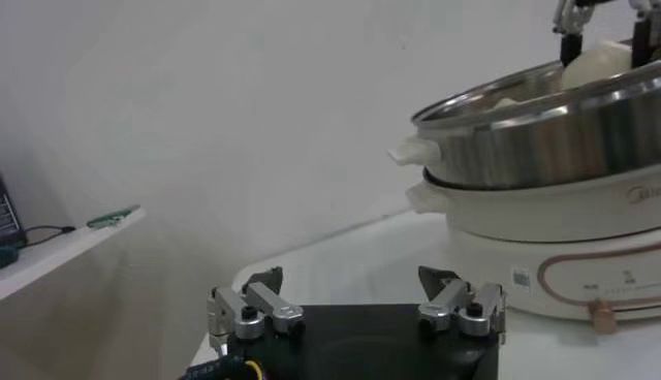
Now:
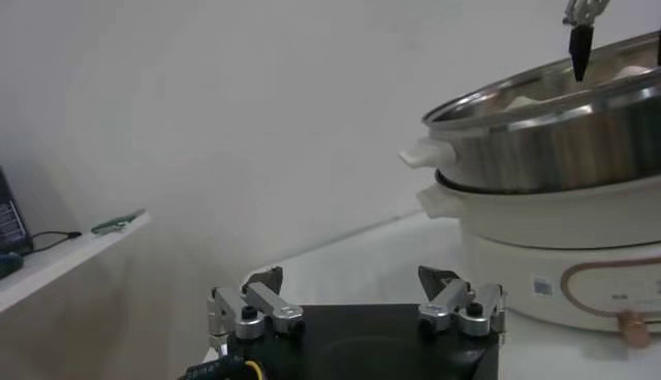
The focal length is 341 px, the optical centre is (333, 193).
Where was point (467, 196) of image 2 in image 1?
[453, 192]
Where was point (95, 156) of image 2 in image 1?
[90, 151]
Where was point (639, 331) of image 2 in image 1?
[608, 319]
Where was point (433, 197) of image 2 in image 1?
[420, 194]
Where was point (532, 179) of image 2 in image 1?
[513, 175]
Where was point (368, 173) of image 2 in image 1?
[360, 172]
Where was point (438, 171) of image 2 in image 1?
[426, 169]
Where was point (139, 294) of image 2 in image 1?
[133, 289]
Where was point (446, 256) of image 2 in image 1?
[435, 252]
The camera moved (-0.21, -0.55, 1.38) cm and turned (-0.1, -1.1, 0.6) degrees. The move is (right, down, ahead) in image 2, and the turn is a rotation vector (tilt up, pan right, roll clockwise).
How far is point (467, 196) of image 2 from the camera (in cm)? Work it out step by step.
Match in image 1: (453, 192)
Lens distortion: small
Without the rotation = (453, 192) rotated by (0.1, 1.1, -0.6) degrees = (460, 190)
Parallax in x = 460 − 467 = -7 px, too small to triangulate
Depth by eye ≈ 33.4 cm
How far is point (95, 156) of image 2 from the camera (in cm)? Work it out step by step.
Match in image 1: (90, 151)
Lens distortion: small
Without the rotation = (90, 151) rotated by (0.1, 1.1, -0.6) degrees = (99, 153)
Parallax in x = 99 − 95 = 4 px, too small to triangulate
Depth by eye ≈ 69.6 cm
